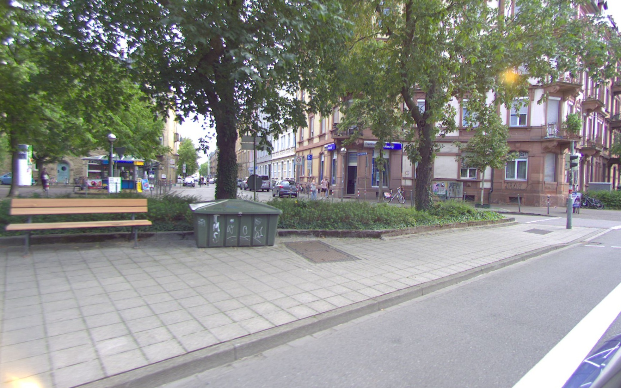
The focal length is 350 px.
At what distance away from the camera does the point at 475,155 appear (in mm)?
22061

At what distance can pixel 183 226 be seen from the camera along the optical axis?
758cm

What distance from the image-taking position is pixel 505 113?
2504 centimetres

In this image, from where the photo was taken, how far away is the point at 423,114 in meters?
12.4

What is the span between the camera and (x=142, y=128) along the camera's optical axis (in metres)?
24.7

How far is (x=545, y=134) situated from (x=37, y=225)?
28.0m

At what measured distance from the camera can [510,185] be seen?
25047 millimetres

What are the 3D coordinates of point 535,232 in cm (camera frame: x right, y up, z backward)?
(749, -123, -1161)

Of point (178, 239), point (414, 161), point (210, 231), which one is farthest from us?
point (414, 161)

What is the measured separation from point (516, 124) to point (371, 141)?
1019 centimetres

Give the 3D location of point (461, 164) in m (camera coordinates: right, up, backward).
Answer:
(11.26, 2.14, -25.97)

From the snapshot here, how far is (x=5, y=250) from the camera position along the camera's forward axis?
18.8 feet

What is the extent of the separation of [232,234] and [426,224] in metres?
5.74

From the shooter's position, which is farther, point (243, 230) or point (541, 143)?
point (541, 143)

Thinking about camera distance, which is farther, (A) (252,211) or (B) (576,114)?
(B) (576,114)

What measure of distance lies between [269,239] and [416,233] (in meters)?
4.18

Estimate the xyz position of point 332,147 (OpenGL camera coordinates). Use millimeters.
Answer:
(1755, 3582, -28195)

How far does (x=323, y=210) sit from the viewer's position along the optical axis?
379 inches

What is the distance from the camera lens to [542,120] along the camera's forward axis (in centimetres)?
2410

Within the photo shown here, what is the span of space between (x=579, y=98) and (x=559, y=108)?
13.8ft

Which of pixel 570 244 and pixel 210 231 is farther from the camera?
pixel 570 244

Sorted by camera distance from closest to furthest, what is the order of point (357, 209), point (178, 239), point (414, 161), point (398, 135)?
point (178, 239), point (357, 209), point (414, 161), point (398, 135)

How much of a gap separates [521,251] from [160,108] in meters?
8.79
